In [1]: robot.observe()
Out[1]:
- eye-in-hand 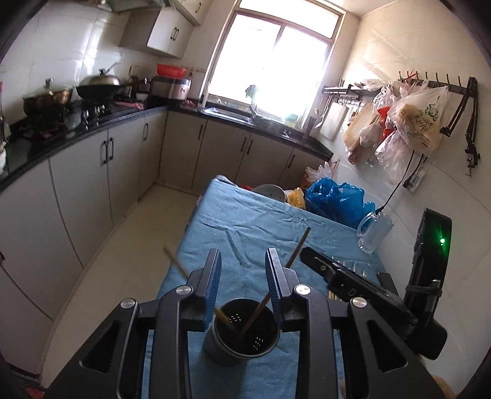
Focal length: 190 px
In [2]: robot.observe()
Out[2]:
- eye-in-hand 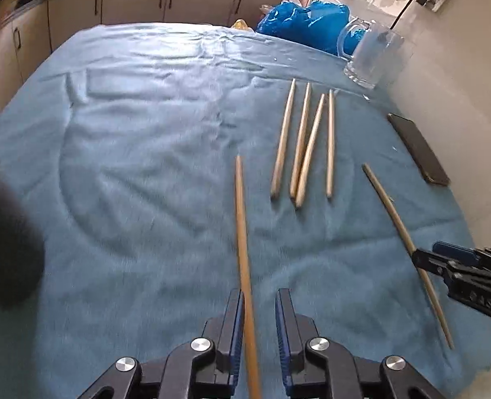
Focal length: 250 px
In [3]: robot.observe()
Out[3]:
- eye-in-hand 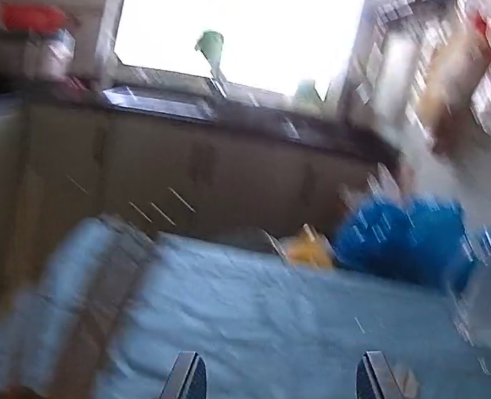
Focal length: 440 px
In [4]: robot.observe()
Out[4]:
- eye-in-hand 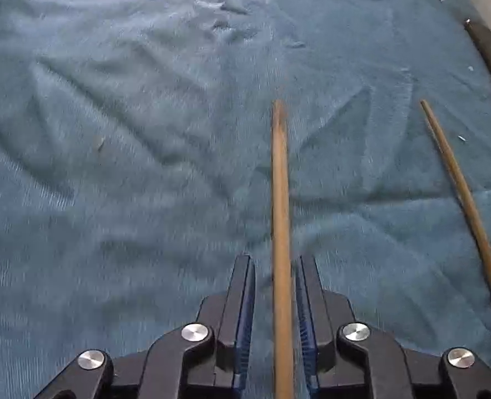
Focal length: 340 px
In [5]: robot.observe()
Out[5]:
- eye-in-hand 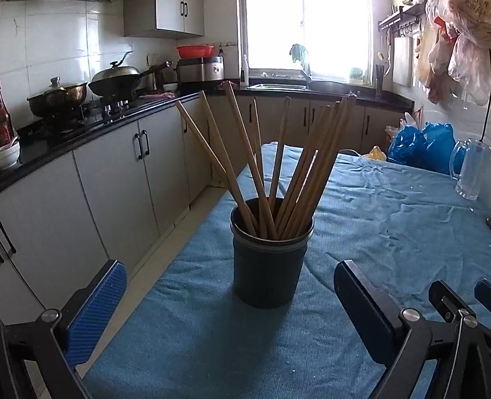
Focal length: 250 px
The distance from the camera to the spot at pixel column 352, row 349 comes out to 20.1 cm.
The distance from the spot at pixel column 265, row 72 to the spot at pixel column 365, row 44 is 94.0 cm.
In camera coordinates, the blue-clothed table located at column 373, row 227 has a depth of 37.7 cm.
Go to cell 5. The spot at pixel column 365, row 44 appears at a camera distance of 157.7 cm.
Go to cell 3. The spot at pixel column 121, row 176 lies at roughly 156.8 cm from the camera.
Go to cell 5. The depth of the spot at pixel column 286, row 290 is 24.3 cm.
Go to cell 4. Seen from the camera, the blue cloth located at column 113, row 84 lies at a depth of 16.3 cm.
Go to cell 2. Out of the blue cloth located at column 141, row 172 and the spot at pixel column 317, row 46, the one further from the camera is the spot at pixel column 317, row 46.
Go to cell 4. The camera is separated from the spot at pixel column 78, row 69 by 16.0 cm.
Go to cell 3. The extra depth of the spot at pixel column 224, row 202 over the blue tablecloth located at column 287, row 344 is 112.6 cm.
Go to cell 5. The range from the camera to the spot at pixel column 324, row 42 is 168.7 cm.
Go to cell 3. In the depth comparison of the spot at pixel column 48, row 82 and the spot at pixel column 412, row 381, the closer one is the spot at pixel column 412, row 381.
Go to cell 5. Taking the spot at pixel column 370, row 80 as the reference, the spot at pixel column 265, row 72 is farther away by 28.6 cm.
